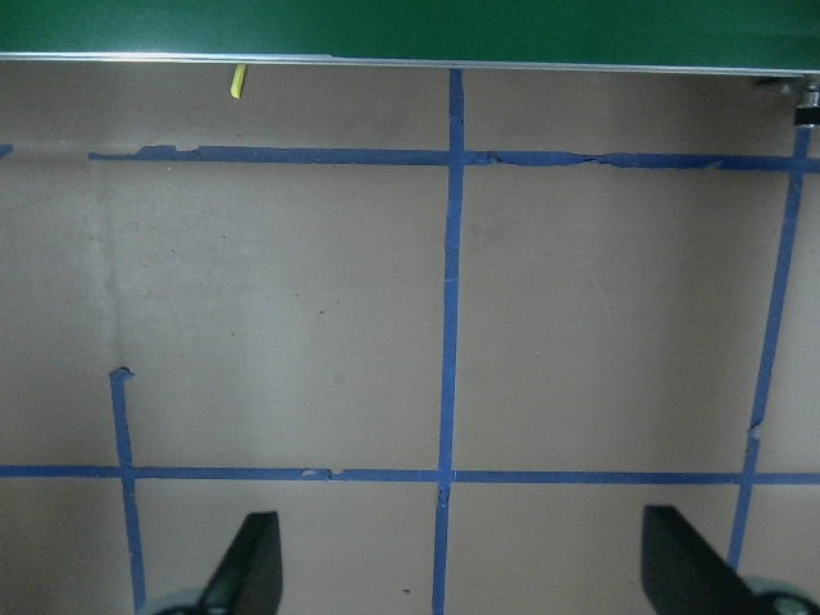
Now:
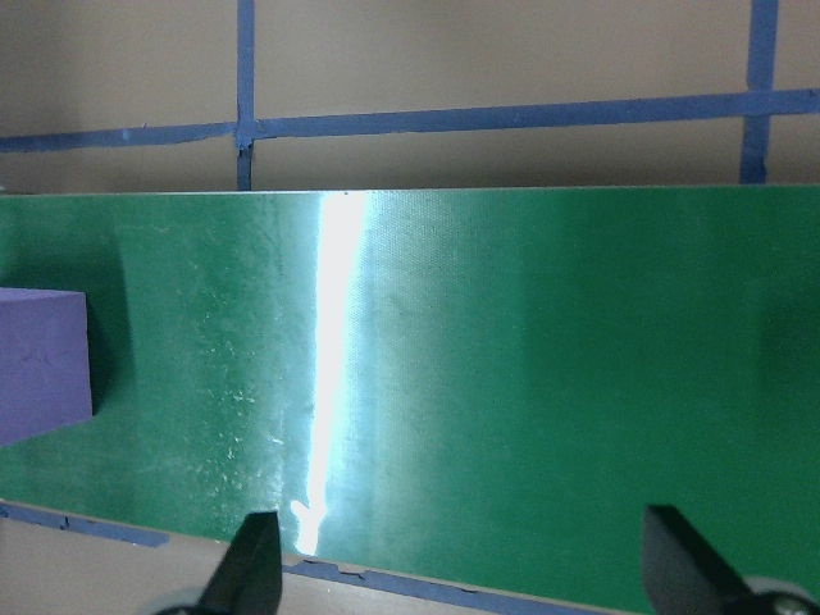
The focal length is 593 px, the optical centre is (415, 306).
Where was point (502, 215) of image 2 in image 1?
out of view
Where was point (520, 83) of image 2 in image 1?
out of view
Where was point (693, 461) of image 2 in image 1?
out of view
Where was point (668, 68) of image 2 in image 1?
out of view
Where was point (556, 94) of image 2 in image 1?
out of view
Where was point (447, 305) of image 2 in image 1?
out of view
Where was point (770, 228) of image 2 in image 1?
out of view
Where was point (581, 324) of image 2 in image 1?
out of view
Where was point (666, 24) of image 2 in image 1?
out of view
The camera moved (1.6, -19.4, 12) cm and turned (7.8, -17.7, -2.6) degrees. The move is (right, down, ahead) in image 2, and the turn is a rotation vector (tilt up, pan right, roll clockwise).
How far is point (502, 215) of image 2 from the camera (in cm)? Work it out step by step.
Match in image 1: out of view, so can't triangulate
Depth: about 20.7 cm
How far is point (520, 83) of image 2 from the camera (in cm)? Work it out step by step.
Match in image 1: out of view, so can't triangulate
Depth: about 26.7 cm
